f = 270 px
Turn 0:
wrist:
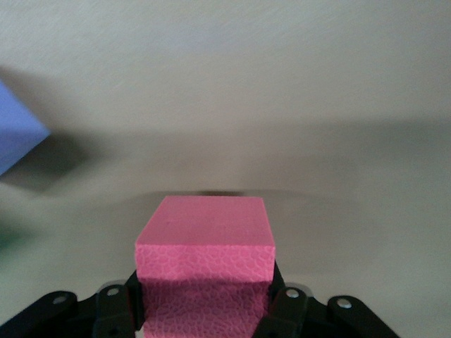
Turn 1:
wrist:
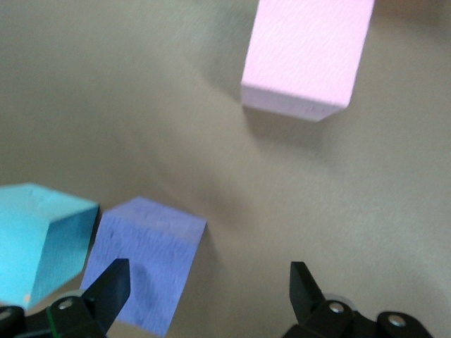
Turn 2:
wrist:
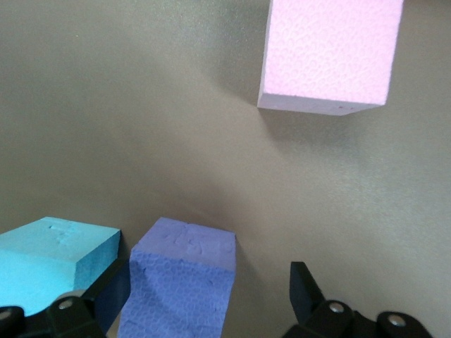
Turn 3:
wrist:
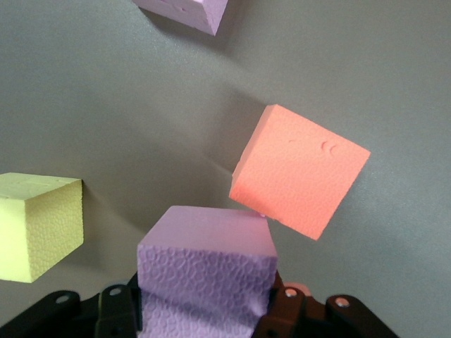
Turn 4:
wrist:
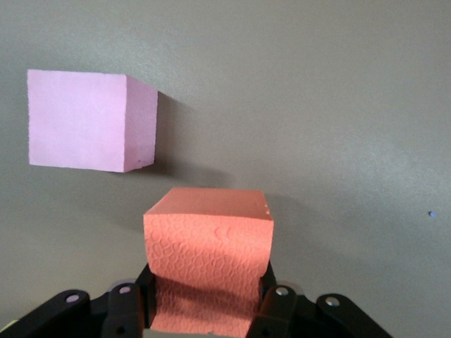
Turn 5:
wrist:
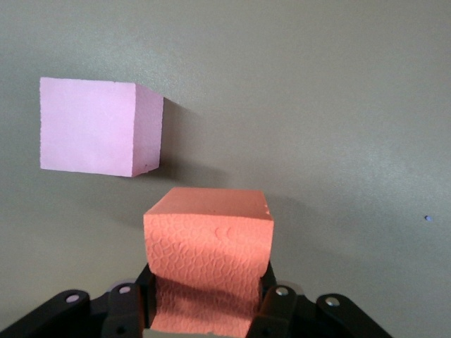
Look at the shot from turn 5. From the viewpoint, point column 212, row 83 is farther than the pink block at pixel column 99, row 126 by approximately five centimetres.
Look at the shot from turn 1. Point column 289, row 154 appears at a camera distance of twenty-one centimetres.
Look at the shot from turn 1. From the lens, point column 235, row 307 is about twenty-two centimetres away.
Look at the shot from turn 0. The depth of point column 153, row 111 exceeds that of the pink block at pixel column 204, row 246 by six centimetres.
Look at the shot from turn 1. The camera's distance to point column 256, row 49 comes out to fourteen centimetres.
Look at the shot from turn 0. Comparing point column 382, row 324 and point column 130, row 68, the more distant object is point column 130, row 68.
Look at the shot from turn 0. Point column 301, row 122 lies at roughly eighteen centimetres from the camera.
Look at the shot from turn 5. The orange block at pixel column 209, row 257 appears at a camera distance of twelve centimetres.
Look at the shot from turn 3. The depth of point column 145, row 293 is twelve centimetres.
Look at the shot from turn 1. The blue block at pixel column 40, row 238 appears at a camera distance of sixteen centimetres.
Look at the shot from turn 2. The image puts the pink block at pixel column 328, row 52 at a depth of thirteen centimetres.
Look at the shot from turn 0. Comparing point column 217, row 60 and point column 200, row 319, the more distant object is point column 217, row 60.
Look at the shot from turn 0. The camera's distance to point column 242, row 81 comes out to seventeen centimetres.
